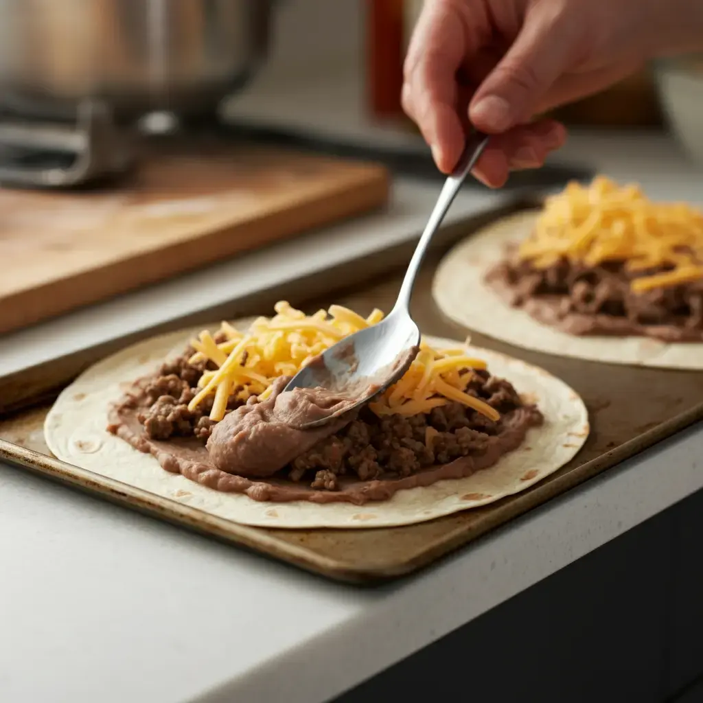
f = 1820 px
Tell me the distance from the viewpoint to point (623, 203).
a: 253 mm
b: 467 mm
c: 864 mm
c

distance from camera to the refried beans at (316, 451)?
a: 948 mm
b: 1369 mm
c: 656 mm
c

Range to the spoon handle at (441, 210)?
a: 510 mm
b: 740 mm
b

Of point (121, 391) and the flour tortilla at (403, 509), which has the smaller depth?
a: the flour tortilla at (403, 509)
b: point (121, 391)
a

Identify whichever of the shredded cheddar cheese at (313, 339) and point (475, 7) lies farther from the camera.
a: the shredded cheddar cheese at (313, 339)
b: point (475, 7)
b

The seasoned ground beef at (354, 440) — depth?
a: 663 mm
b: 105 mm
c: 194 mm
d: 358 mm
a

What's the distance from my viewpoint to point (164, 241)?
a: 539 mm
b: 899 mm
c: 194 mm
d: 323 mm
b

